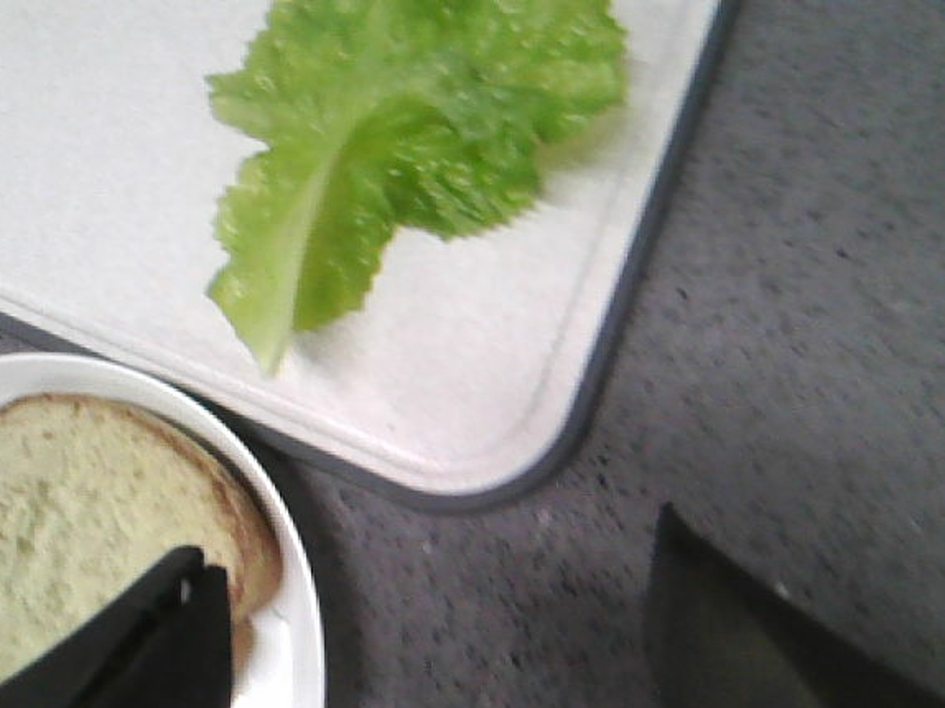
Suppose the image is mirrored so that its top and bottom trade places. Is the bread at (66, 493) then on the right or left side? Return JSON.
Answer: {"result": "left"}
Which way, right or left, should a helper shove the bread at (66, 493), as seen by the camera, so the gap between it and the gripper grows? Return JSON.
Answer: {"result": "left"}
